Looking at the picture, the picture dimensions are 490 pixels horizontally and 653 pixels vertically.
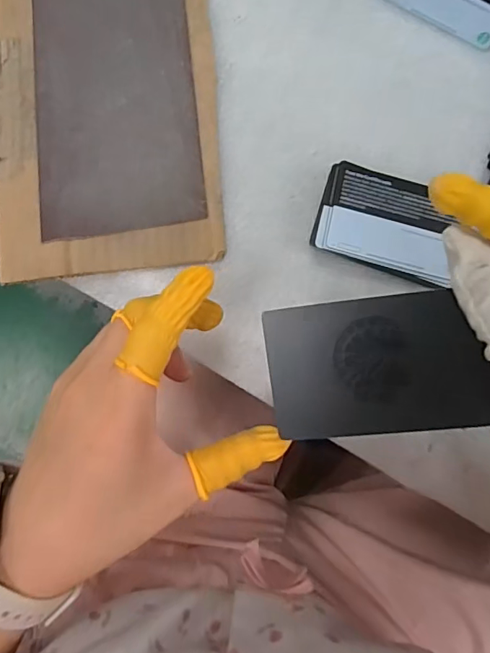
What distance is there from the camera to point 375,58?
0.310 metres

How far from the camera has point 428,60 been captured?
1.033ft

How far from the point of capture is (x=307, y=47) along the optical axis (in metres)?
0.302

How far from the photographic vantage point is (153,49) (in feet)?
0.905

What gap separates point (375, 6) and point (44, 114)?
237 millimetres

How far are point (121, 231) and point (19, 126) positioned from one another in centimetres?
8.8

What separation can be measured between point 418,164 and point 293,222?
0.311ft

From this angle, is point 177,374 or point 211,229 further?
point 211,229

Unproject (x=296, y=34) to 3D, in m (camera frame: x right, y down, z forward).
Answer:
(0.035, -0.199, 0.300)

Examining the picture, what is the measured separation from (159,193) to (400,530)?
364mm

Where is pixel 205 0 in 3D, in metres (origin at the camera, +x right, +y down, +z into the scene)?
(-0.026, -0.216, 0.284)

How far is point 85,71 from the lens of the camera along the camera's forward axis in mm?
269

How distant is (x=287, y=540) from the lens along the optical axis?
16.87 inches

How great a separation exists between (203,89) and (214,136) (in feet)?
0.106

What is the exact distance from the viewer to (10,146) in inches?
10.36

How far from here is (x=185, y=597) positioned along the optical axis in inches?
11.68

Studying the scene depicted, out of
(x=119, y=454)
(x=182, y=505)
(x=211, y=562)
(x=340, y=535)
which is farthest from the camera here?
(x=340, y=535)

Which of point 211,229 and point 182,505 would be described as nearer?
point 182,505

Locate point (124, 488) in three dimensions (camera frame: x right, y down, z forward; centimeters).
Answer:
(-4.7, 5.9, 19.8)

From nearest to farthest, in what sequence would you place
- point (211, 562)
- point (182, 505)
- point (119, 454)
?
point (119, 454), point (182, 505), point (211, 562)

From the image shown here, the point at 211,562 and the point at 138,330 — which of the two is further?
the point at 211,562

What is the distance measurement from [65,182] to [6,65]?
0.084m

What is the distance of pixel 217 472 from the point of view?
223mm
